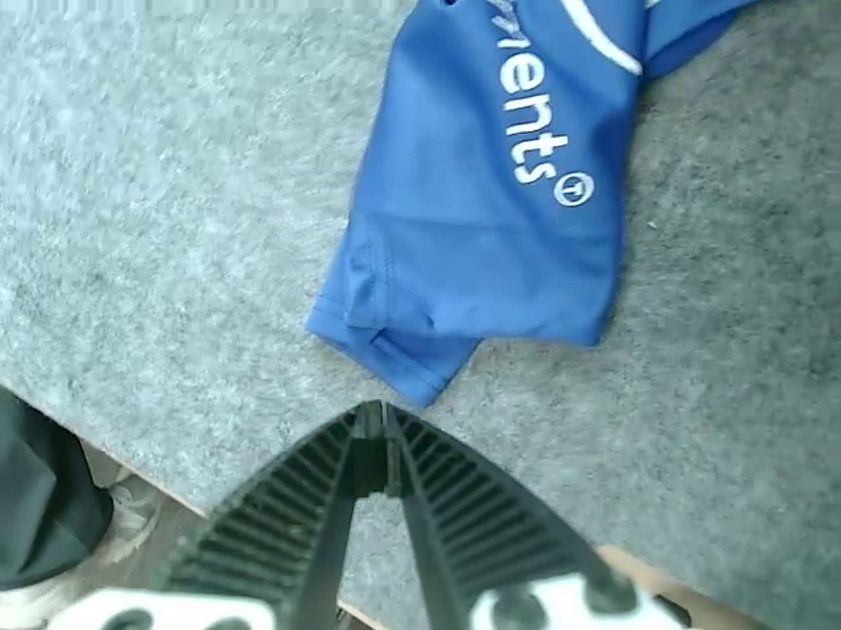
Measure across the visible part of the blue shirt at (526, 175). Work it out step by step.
Physical size ≈ 10.5 cm
Endpoints: (379, 108), (623, 220)
Apparent size = √((623 − 379)² + (220 − 108)²) = 268 px
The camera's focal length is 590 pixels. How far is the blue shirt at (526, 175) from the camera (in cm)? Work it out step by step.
Distance from the camera = focal length × physical size ÷ apparent size = 590 × 10.5 ÷ 268 = 23.1 cm
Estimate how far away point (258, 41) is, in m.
0.27
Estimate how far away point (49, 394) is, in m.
0.31
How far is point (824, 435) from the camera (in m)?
0.24
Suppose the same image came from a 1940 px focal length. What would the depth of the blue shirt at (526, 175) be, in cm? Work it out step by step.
Distance from the camera = focal length × physical size ÷ apparent size = 1940 × 10.5 ÷ 268 = 76.0 cm
